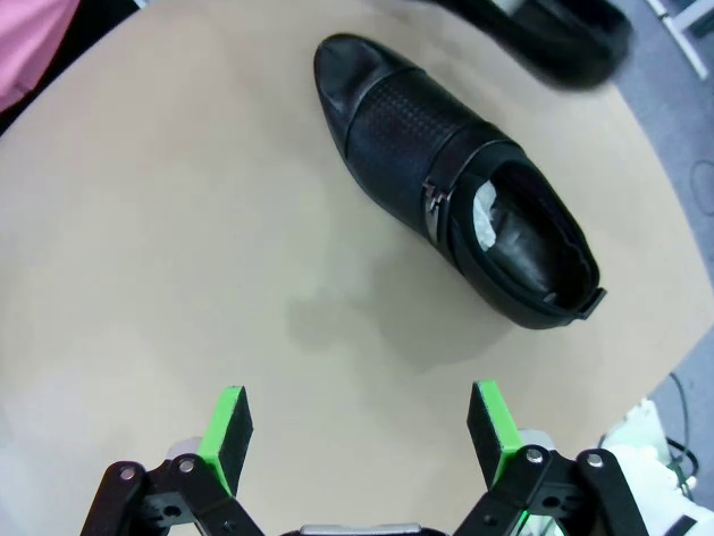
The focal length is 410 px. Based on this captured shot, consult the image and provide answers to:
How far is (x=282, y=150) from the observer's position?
316 mm

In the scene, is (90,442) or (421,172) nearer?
(421,172)

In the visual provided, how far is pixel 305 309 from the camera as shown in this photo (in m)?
0.318

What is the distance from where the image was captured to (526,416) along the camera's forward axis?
1.059 ft

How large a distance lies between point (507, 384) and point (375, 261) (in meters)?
0.152

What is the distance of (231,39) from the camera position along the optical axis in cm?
31.4

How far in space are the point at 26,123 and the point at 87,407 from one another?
29.5cm

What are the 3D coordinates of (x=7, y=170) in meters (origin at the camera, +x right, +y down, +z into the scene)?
(-0.363, -0.103, 0.309)

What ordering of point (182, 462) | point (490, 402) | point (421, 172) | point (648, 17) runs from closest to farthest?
point (182, 462) → point (490, 402) → point (421, 172) → point (648, 17)

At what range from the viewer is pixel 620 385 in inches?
12.77

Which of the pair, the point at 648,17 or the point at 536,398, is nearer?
the point at 536,398

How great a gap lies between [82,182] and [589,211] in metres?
0.455

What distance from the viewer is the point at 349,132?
11.33 inches

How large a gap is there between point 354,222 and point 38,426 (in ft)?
1.259

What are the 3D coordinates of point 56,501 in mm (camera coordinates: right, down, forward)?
(-332, 256, 313)

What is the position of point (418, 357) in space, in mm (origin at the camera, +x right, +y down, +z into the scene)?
(49, 70, 320)

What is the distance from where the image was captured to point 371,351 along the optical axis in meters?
0.319

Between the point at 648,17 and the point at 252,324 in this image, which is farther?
the point at 648,17

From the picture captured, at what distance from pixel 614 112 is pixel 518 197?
170 millimetres

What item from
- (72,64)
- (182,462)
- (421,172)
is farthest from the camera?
(72,64)

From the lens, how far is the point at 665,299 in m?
0.324

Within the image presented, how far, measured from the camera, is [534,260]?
0.273 metres

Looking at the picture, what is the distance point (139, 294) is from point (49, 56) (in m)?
0.305
